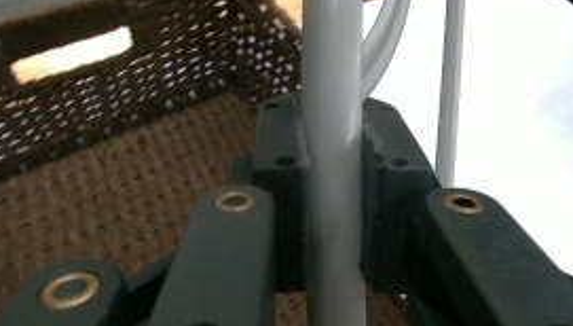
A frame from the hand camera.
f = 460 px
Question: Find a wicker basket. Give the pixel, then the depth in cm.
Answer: column 62, row 136, 37 centimetres

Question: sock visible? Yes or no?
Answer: no

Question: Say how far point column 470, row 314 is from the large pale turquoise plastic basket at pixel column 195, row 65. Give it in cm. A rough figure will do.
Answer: No large pale turquoise plastic basket in view, so I can't say.

